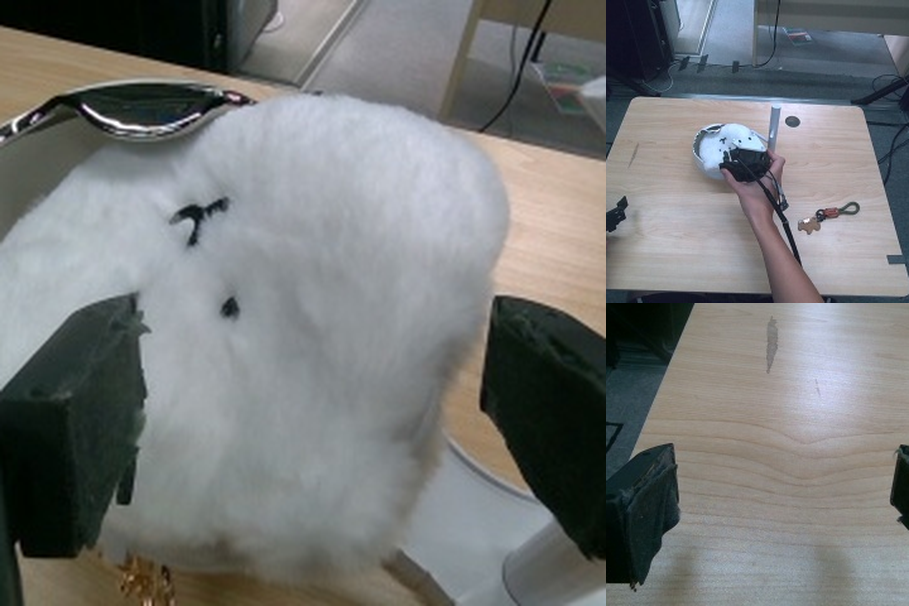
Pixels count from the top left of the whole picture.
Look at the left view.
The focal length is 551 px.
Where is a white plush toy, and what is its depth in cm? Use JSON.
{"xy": [291, 342], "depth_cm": 11.3}
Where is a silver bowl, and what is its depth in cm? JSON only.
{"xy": [114, 107], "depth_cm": 15.9}
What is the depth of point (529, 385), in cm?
8.5
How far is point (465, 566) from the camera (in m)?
0.177
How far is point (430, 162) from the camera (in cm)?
11.8
